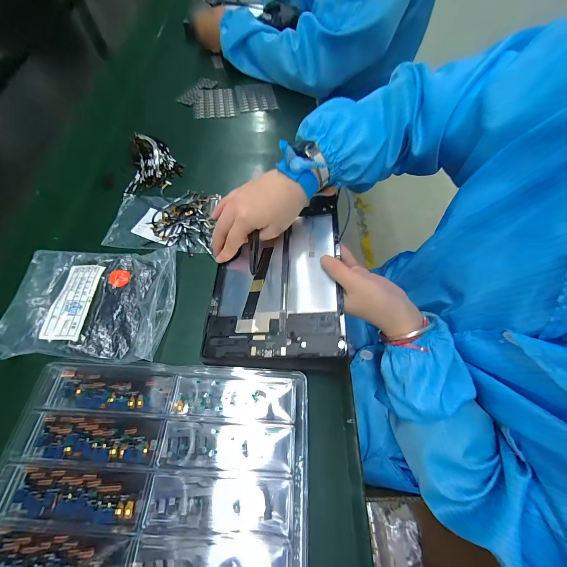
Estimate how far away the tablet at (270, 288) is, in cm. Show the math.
Endpoints: (316, 196), (316, 358)
Physical size ≈ 19.4 cm
Size in the image = 358 - 196 = 162 px
Focal length ≈ 260 px
Depth = focal length * physical size / size in the image = 260 * 19.4 / 162 = 31.1 cm
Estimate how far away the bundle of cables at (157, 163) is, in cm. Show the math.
Endpoints: (136, 133), (136, 193)
Physical size ≈ 10.0 cm
Size in the image = 193 - 133 = 60 px
Depth = focal length * physical size / size in the image = 260 * 10.0 / 60 = 43.3 cm
